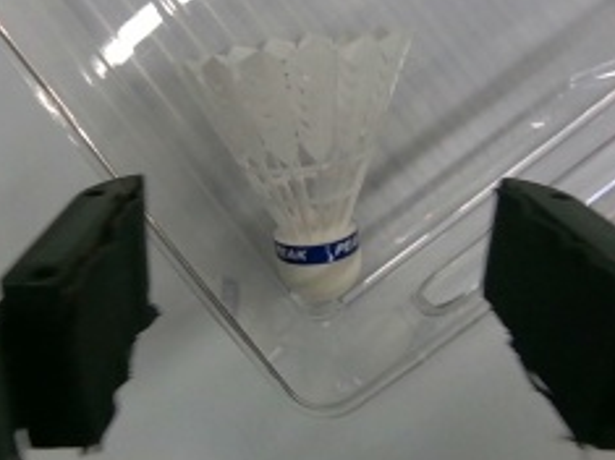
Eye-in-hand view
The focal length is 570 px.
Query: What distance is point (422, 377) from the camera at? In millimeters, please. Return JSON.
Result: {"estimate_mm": 204}
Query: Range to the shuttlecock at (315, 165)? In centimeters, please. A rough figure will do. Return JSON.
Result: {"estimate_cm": 16}
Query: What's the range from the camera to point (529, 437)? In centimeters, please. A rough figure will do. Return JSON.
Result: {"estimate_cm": 21}
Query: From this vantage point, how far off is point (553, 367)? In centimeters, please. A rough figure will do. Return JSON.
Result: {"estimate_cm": 9}
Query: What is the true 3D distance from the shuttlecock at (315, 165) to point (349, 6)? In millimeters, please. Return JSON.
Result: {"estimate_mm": 65}
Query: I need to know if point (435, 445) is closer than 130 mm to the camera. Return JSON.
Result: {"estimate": false}
